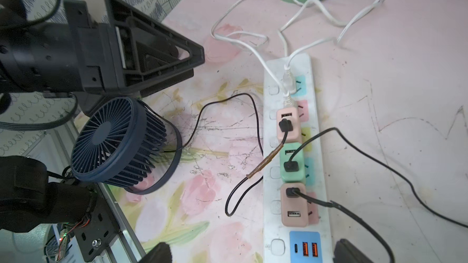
Sliding the green adapter at (293, 177) over to the pink adapter at (294, 135) would move it in the image in this vertical direction: up.
As viewed by the camera, the green adapter at (293, 177) sits, relative to the gripper fingers, on the right.
To come in line with the gripper, the pink adapter at (294, 135) has to travel across the image to the left.
